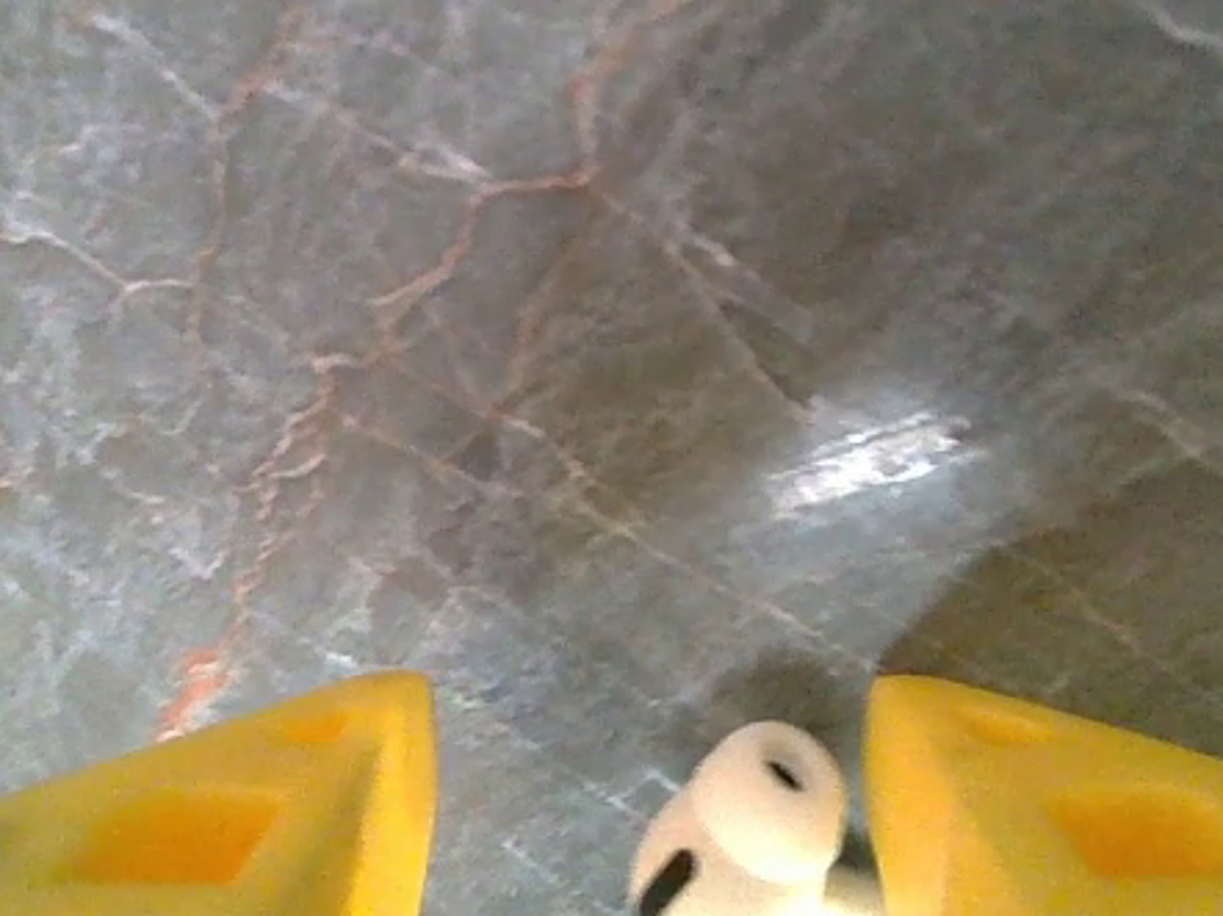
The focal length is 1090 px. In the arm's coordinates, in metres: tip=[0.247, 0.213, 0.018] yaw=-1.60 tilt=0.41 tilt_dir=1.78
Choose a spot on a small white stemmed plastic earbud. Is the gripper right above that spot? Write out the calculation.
Small white stemmed plastic earbud: pixel (734, 875)
Where the gripper would land: (673, 681)
Offset right in the picture: about 0.009 m
Offset up in the picture: about -0.007 m
Picture right, in the arm's axes = (cos(yaw), sin(yaw)) = (cos(-1.60), sin(-1.60)) = (-0.029, -1.000)
Picture up, in the arm's axes = (-sin(yaw), cos(yaw)) = (1.000, -0.029)
Move = offset right * picture right + offset up * picture up = 0.009 * (-0.029, -1.000) + (-0.007) * (1.000, -0.029) = (-0.007, -0.009) m
Goal = tip + move = (0.247, 0.213) + (-0.007, -0.009) = (0.240, 0.204) m
Distance to move = sqrt((-0.007)^2 + (-0.009)^2) = 0.011 m
Lined up (within 0.02 m)? 0.011 < 0.02, so yes
